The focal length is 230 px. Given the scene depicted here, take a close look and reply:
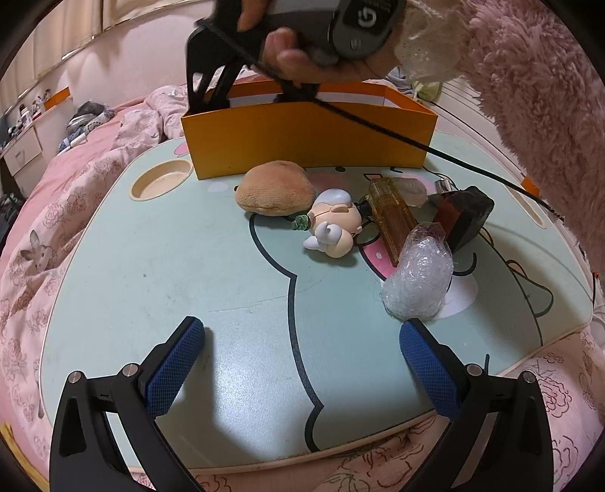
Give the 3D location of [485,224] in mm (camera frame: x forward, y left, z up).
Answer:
(171, -178, 28)

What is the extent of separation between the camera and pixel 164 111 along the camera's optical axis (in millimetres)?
489

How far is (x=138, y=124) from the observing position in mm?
430

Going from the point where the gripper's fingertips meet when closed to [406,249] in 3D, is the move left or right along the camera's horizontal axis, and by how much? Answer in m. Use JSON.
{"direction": "right", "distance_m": 0.054}

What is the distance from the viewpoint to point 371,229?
0.158 metres

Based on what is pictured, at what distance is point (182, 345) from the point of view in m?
0.084

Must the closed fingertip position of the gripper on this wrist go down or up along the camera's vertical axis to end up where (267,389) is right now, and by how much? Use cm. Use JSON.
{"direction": "down", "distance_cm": 2.7}

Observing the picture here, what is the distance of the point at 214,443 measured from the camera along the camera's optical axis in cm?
7.4

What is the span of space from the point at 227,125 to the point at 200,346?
0.534ft

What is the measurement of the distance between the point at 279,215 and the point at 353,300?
8.0 cm

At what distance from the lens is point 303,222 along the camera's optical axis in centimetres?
13.4

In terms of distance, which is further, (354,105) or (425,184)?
(425,184)

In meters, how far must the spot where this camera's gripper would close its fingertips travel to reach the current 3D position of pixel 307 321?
0.015

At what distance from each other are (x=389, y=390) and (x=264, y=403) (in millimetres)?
59

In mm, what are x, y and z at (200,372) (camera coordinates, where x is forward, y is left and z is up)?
(96, 49, -58)

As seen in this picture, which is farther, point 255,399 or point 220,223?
point 220,223

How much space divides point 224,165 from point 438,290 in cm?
19.2

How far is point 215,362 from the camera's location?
100 mm

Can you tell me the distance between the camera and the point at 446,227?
132 mm

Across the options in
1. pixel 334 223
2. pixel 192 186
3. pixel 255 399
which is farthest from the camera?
pixel 192 186

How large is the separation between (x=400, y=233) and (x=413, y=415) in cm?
10.6

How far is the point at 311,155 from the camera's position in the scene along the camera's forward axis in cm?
19.8

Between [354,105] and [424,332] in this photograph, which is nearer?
[424,332]

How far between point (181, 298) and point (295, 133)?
154 millimetres

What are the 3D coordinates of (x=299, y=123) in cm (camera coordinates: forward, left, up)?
(17.1, 0.1, 10.7)

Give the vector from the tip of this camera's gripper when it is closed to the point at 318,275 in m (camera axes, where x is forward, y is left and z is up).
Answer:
(0.004, -0.010, 0.022)

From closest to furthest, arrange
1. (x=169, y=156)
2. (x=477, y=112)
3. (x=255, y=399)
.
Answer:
(x=255, y=399) → (x=169, y=156) → (x=477, y=112)
